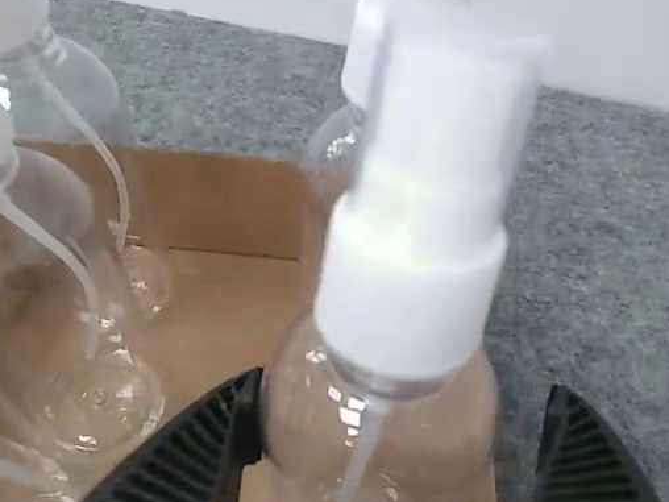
**Identify whichever of the cardboard box at [215, 200] and the point at [165, 469] lies farther from the camera.**
the cardboard box at [215, 200]

**The point at [293, 77] is how far from the cardboard box at [215, 200]?**
12.8 cm

**Camera distance of the point at [293, 77]?**
31.4 cm

**Find the depth of the point at [231, 282].**
22.5 cm

**Of the two, the point at [154, 63] and the point at [120, 331], which one is farther back?**
the point at [154, 63]

